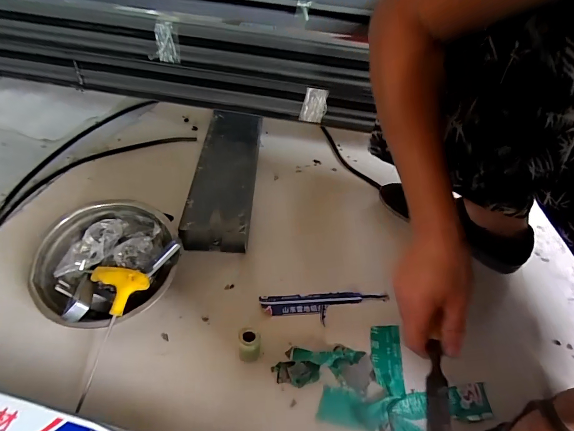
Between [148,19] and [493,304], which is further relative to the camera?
[148,19]

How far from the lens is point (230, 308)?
47.8 cm

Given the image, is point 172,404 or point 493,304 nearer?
point 172,404

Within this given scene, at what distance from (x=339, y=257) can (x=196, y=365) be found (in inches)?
11.85

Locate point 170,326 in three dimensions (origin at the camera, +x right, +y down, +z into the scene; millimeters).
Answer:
(-160, 151, 453)

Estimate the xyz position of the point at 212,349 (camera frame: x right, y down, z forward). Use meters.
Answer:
(-0.099, 0.177, 0.437)

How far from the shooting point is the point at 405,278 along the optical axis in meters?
0.345

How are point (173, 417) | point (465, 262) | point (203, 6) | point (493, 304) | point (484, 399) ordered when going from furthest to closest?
1. point (203, 6)
2. point (493, 304)
3. point (484, 399)
4. point (173, 417)
5. point (465, 262)

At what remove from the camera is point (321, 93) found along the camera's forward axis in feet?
2.182

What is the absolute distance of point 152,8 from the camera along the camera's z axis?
42.43 inches

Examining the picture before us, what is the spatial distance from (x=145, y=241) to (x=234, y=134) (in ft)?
1.016

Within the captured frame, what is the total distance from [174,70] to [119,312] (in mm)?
504

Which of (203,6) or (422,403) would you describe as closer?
(422,403)

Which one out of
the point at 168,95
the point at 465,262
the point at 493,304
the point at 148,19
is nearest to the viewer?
the point at 465,262

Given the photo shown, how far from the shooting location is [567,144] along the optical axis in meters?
0.335

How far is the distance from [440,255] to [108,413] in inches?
15.74

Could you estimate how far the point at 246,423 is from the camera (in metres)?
0.375

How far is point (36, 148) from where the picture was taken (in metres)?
0.689

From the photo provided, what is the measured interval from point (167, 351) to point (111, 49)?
0.606 m

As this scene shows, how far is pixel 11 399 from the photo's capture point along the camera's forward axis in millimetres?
313

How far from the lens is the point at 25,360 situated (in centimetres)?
40.9

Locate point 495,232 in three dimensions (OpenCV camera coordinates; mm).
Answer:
(329, 27, 522)

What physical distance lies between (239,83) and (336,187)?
0.294 m
